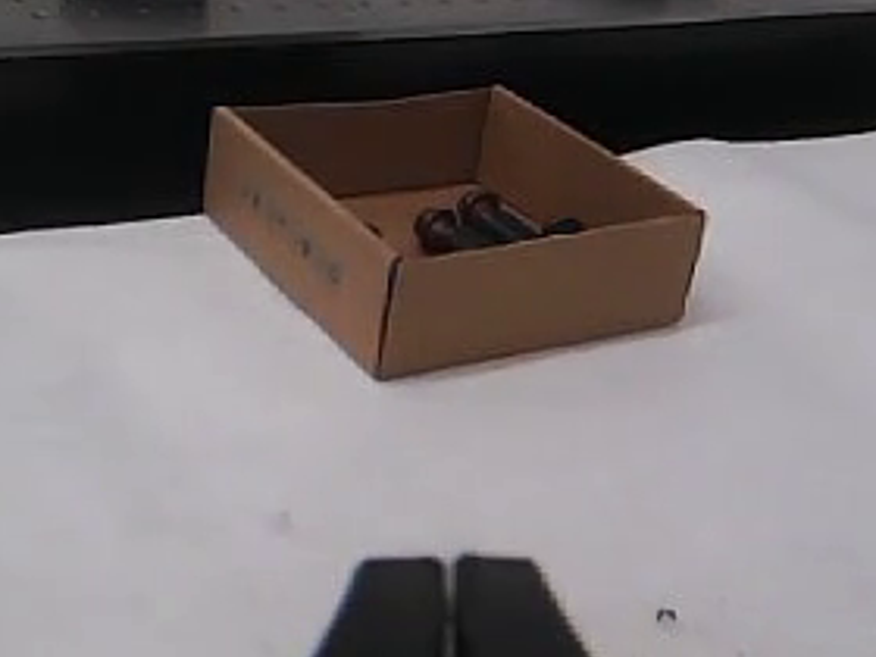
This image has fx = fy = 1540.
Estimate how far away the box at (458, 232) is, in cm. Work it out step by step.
Actual span ≈ 18.8 cm
Endpoints: (239, 249), (704, 215)
Apparent span = √((704 - 239)² + (249 - 215)²) = 466 px
Depth = focal length · actual span / apparent span = 1540 · 18.8 / 466 = 62.1 cm
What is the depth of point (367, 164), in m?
0.699
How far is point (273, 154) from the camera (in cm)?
60.7
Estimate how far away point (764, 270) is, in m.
0.695
